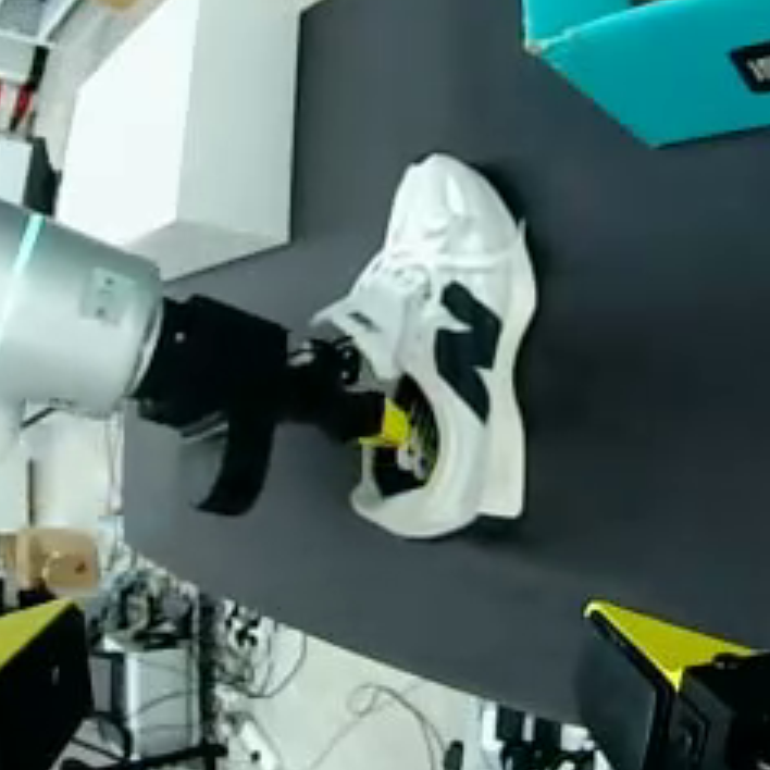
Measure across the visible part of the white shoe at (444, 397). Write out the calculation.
True size ≈ 26.2 cm
Edge pixels: (402, 179), (469, 522)
Apparent size = √((469 − 402)² + (522 − 179)²) = 349 px
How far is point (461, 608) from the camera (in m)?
0.524
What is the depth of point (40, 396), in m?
0.337
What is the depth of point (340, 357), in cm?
41.8
